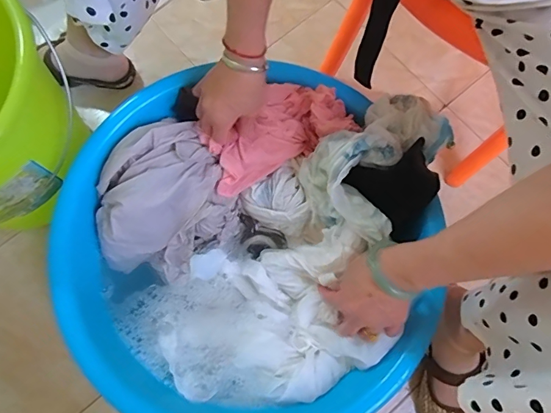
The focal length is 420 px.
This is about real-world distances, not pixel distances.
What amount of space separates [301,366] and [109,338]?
0.259 metres

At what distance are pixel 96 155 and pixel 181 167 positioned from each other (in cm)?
11.8

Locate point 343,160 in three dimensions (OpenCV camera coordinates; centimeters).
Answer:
(7.9, -5.4, 49.0)

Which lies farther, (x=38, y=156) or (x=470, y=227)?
(x=38, y=156)

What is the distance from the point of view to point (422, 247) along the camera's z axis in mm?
392

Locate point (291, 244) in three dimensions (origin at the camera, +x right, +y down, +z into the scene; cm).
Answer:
(2.2, 5.4, 60.1)

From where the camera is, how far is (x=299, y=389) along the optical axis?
1.721ft

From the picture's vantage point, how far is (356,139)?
49.4cm

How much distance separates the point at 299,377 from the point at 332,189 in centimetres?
24.1

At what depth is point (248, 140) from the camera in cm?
56.0

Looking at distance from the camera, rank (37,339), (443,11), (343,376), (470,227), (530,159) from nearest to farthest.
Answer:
(470,227) < (530,159) < (443,11) < (343,376) < (37,339)

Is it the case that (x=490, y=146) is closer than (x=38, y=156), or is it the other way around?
(x=38, y=156)

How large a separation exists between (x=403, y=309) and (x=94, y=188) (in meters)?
0.423

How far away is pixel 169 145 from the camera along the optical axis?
1.805 ft

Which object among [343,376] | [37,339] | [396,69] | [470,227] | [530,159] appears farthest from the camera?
[396,69]

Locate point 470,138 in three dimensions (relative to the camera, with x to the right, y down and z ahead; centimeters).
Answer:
(34.6, -12.1, 76.2)

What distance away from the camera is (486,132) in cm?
75.5

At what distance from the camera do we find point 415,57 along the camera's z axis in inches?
30.88

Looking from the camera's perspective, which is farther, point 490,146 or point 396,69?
point 396,69

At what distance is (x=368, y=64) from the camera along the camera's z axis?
21.37 inches

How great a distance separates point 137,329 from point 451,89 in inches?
26.52

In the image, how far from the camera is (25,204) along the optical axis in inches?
21.73

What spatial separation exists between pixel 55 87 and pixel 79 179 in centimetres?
13.3
